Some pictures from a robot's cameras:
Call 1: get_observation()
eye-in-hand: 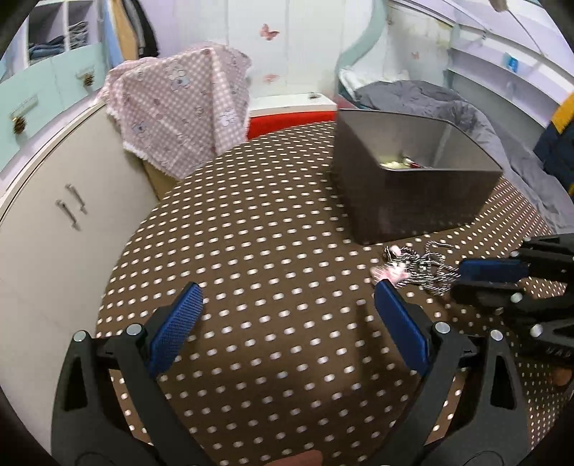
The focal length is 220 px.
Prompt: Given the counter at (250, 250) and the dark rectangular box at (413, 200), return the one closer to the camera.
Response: The dark rectangular box

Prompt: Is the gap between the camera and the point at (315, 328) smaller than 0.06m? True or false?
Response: False

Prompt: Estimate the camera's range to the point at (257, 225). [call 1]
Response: 0.171m

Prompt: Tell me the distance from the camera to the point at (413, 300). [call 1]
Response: 0.125m

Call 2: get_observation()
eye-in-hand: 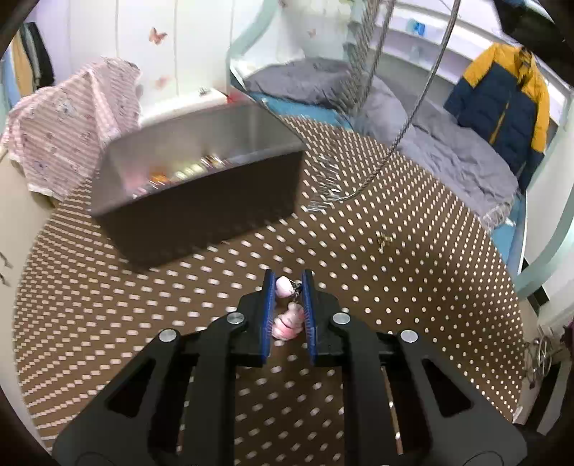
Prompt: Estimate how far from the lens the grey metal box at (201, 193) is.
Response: 0.120m

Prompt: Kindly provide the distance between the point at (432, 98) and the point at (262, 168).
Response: 1.734m

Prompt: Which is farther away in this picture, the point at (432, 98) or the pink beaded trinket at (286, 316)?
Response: The point at (432, 98)

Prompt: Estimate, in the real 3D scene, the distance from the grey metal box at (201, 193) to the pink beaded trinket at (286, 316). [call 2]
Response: 0.085m

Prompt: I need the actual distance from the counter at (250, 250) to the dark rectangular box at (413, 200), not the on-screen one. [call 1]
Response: 0.115m

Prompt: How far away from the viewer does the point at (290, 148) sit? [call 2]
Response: 0.135m

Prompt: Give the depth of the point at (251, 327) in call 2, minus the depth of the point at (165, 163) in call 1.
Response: -0.776m

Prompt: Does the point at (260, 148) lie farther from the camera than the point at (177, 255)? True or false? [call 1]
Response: True

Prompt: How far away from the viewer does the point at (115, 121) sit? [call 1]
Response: 0.619m

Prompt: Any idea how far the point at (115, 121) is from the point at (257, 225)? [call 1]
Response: 0.900m

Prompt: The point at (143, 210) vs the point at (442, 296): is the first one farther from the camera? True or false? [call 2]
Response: False

